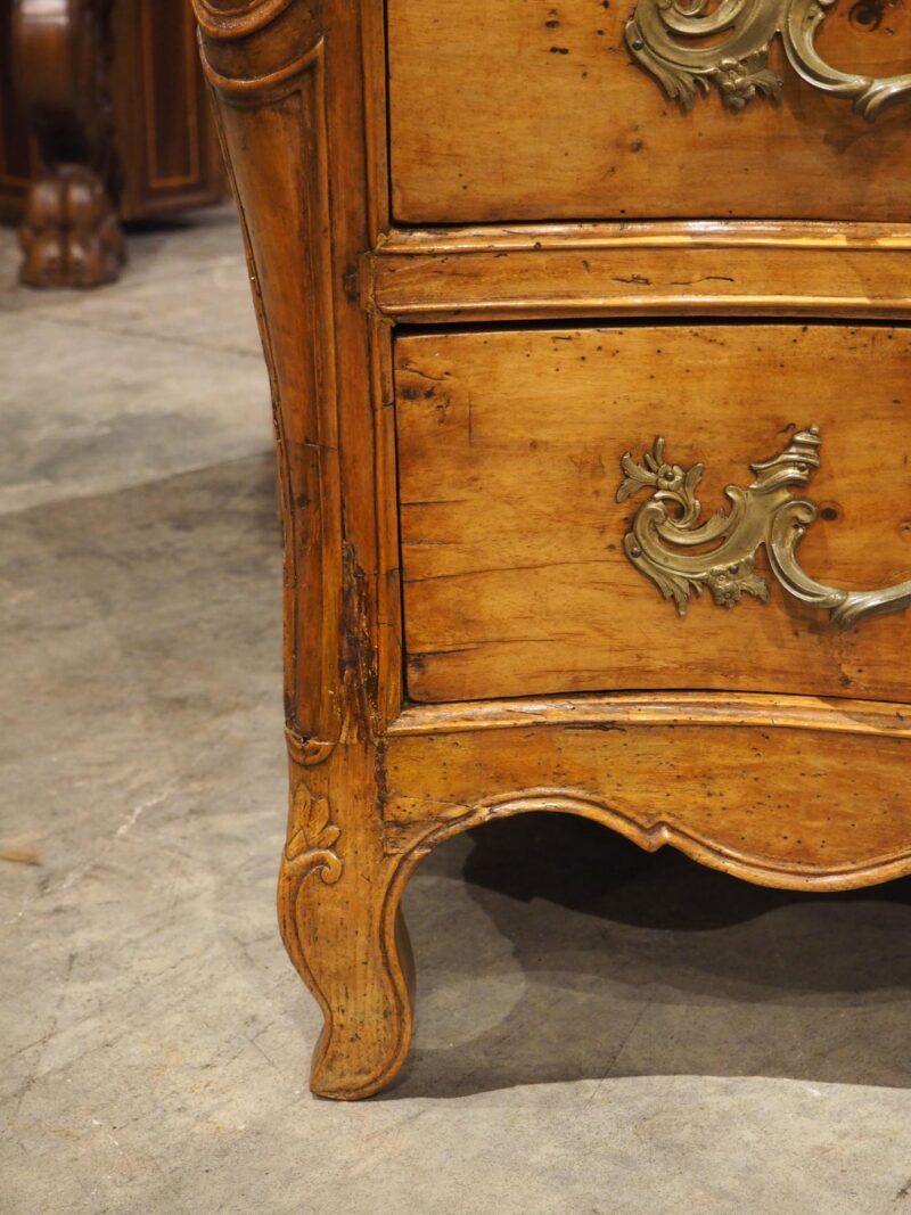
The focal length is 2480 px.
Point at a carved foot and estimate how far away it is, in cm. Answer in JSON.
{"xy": [346, 946], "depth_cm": 144.3}
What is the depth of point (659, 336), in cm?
130.7
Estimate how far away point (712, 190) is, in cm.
128.1
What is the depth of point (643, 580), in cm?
136.0
